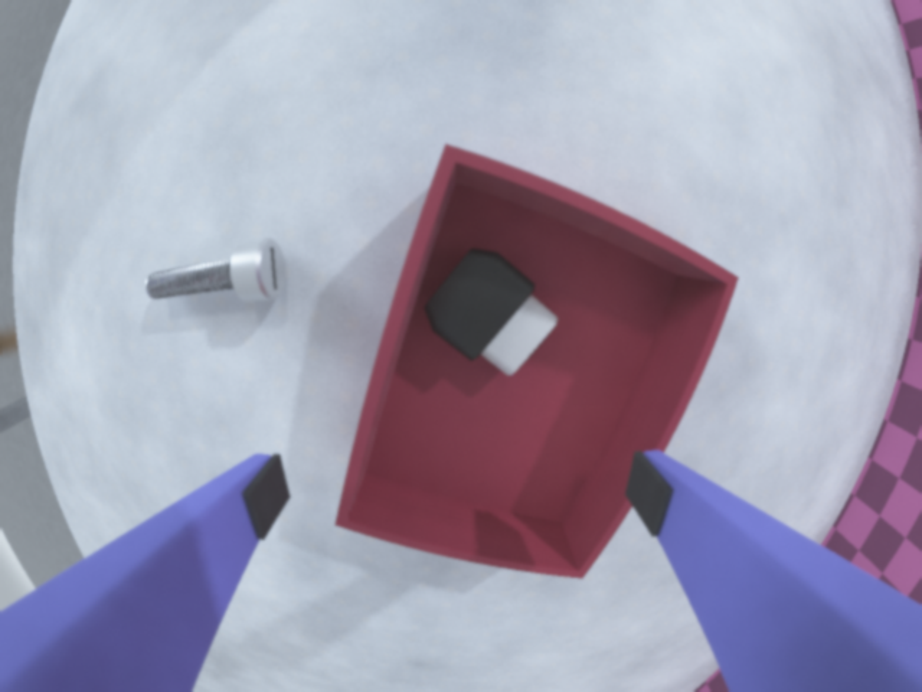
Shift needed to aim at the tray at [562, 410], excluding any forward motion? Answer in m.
right 0.035 m, up 0.005 m

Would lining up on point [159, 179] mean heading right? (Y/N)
N

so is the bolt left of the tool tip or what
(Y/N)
Y

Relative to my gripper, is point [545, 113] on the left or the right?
right

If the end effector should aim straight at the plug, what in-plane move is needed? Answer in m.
right 0.009 m, up 0.040 m

